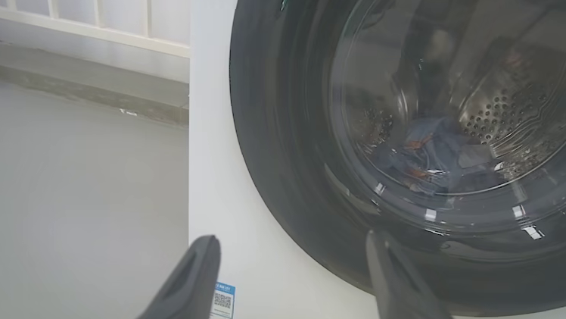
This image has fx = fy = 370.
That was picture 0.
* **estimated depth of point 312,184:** 39 cm
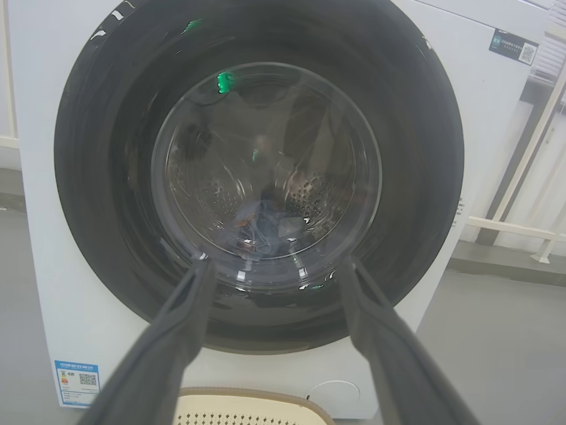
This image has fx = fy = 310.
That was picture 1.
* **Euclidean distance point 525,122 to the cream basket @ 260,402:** 138 cm
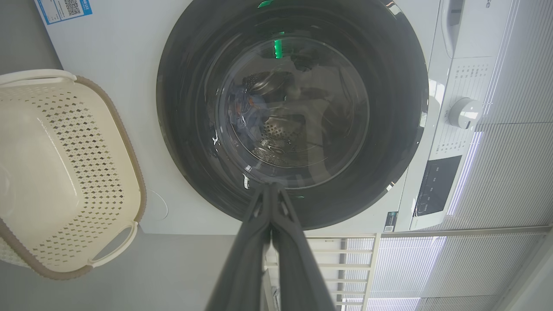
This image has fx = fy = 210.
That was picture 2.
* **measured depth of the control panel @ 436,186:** 43 cm
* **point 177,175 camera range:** 47 cm
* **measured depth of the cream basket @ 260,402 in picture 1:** 46 cm
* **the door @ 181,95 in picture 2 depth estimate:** 36 cm
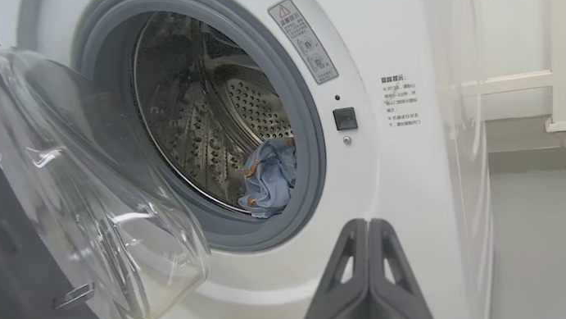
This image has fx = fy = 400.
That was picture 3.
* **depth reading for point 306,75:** 38 cm
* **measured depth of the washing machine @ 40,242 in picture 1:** 39 cm
